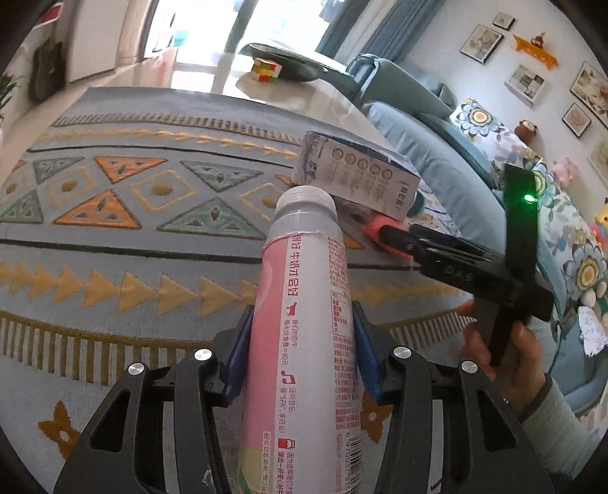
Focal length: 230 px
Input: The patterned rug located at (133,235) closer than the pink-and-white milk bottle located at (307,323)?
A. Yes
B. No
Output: B
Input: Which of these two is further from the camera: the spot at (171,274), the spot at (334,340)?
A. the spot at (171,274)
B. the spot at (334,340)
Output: A
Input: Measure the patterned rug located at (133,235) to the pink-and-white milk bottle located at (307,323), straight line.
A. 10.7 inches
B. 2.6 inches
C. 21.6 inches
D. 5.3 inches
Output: D
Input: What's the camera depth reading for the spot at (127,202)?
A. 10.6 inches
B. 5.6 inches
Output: B
